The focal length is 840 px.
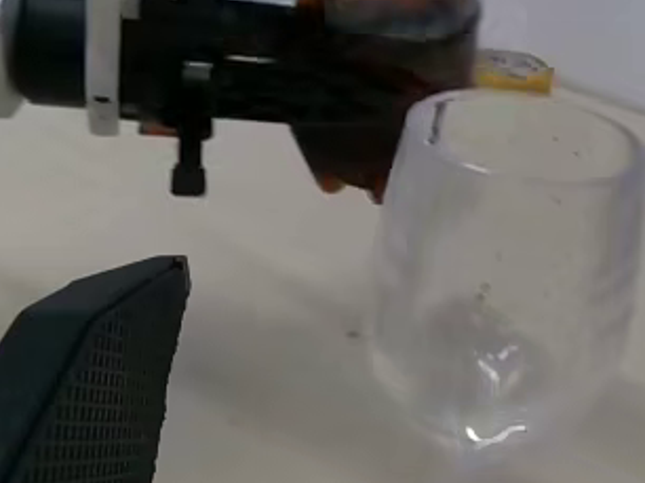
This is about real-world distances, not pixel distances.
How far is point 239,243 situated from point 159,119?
14.5 cm

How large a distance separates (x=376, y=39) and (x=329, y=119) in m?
0.034

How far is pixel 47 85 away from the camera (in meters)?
0.282

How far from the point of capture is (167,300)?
9.7 centimetres

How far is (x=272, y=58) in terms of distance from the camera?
0.276 m

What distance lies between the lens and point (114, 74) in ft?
0.907

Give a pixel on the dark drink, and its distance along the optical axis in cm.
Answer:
[386, 43], 27.3 cm

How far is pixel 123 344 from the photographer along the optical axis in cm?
8.3

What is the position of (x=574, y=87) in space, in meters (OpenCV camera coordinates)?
(0.221, -0.134, 0.705)

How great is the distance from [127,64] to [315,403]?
14.4 centimetres

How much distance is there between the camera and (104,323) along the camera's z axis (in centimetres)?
7.9

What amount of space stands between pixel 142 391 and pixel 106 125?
0.727 ft

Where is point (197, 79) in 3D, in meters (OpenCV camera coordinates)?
(-0.041, -0.054, 0.275)

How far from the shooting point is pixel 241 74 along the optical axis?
277mm

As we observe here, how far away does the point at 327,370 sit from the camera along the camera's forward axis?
340 millimetres
